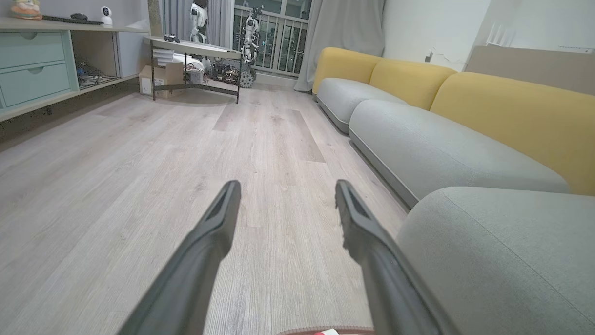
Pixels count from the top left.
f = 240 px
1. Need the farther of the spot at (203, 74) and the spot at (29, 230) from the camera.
spot at (203, 74)
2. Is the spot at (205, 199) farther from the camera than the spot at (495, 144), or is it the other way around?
spot at (495, 144)
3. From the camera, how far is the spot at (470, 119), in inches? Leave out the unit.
57.9
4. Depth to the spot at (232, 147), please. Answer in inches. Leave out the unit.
54.6
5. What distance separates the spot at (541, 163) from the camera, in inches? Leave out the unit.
41.7
